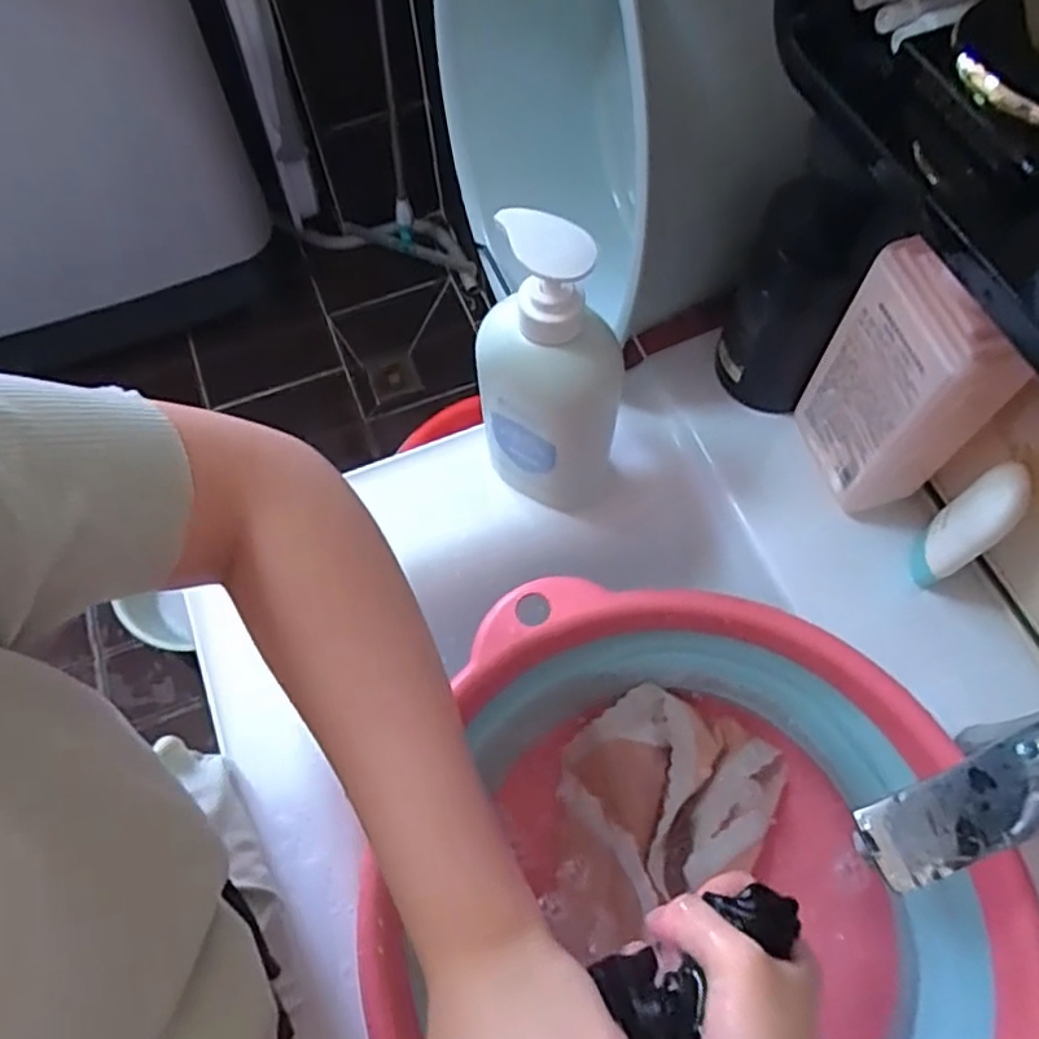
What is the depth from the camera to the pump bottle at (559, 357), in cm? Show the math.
Edges: (547, 212), (547, 507)
Real size across the view ≈ 17.7 cm
Size in pixels = 507 − 212 = 295 px
Focal length ≈ 750 px
Depth = focal length × real size / size in pixels = 750 × 17.7 / 295 = 45.0 cm
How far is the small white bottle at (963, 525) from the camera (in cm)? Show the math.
Edges: (911, 575), (1029, 475)
Real size across the view ≈ 9.3 cm
Size in pixels = √((1029 − 911)² + (575 − 475)²) = 155 px
Depth = focal length × real size / size in pixels = 750 × 9.3 / 155 = 45.0 cm
